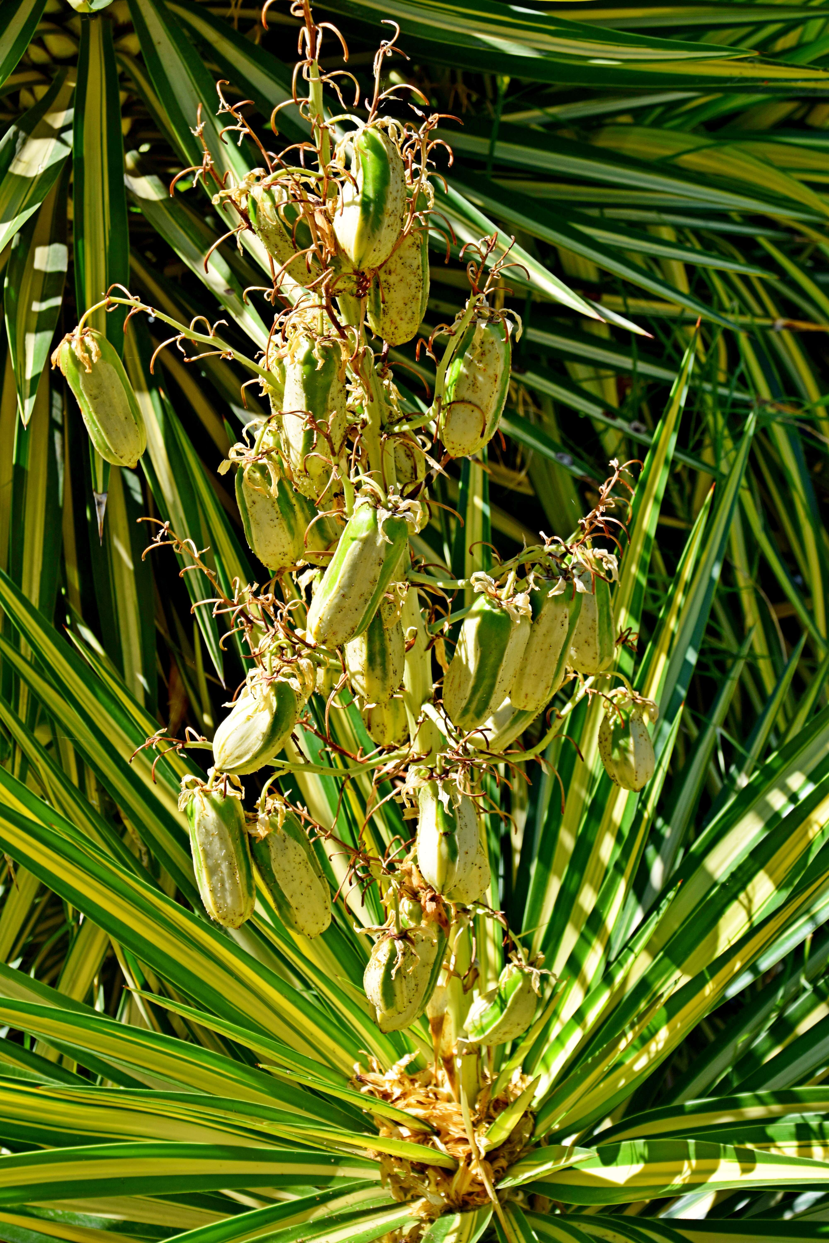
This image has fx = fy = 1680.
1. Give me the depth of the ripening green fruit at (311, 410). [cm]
71.0 cm
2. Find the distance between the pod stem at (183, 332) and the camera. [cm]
72.7 cm
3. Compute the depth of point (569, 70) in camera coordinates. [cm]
106.8 cm
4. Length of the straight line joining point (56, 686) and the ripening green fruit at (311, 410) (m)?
0.377 m
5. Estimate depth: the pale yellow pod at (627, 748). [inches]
32.8 in
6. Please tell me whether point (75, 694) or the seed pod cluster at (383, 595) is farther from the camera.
point (75, 694)
